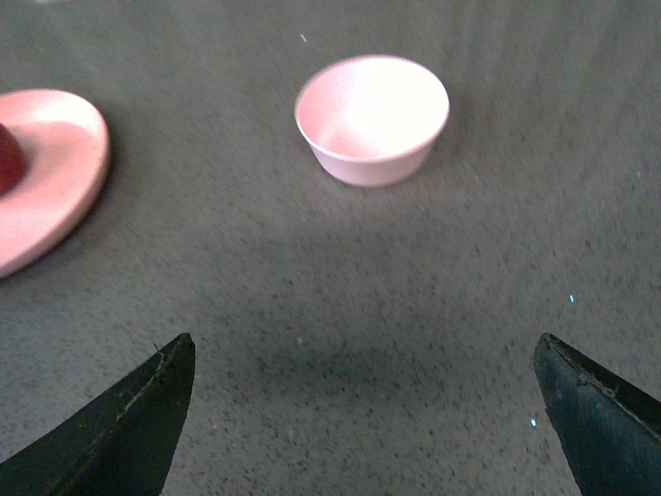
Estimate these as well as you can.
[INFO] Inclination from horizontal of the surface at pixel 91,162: 29°
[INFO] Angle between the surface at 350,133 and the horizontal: 3°
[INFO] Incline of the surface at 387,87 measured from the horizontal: 69°
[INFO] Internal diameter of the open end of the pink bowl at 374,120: 115 mm
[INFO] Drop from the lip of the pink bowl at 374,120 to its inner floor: 42 mm
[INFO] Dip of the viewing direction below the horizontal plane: 57°
